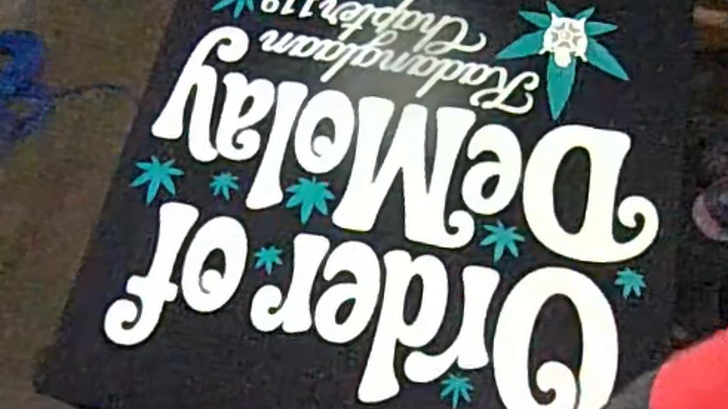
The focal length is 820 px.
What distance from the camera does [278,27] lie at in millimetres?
652

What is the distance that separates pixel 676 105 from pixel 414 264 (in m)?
0.23

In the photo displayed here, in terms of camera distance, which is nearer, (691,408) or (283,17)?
(691,408)

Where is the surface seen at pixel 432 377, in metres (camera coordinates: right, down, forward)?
(0.045, 0.111, 0.558)

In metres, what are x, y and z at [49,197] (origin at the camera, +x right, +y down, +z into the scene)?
(-0.668, -0.020, 1.780)

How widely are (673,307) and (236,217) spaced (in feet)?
1.01

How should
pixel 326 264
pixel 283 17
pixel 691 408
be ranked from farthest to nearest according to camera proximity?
pixel 283 17 → pixel 326 264 → pixel 691 408

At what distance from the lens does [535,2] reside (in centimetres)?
64.9

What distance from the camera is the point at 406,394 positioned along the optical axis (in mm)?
557

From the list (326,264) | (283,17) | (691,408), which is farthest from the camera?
(283,17)

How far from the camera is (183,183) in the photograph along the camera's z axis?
24.20 inches

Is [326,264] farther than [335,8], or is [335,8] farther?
[335,8]

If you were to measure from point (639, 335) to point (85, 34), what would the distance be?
1675mm

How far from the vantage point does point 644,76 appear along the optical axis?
61.9 cm

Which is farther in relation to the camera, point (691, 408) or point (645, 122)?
point (645, 122)

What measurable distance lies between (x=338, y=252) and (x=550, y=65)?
218mm

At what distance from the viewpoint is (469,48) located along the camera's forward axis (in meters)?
0.64

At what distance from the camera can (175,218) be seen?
603 mm

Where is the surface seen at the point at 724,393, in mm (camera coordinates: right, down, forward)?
(141, 73, 331)

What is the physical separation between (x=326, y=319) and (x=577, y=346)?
0.553ft

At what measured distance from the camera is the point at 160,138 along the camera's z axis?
62.7cm

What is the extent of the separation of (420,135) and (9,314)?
1388 mm

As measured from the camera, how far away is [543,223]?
23.08 inches
